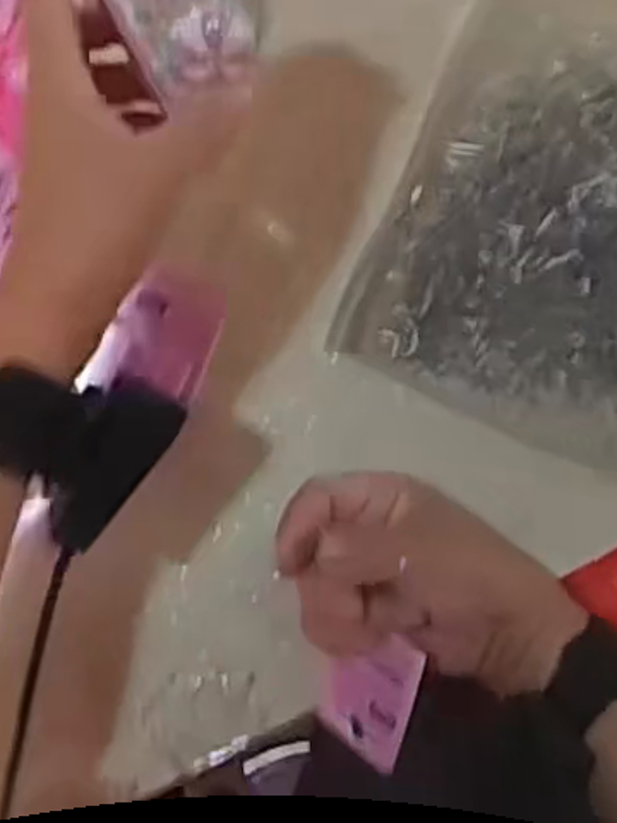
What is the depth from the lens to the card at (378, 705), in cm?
49.5
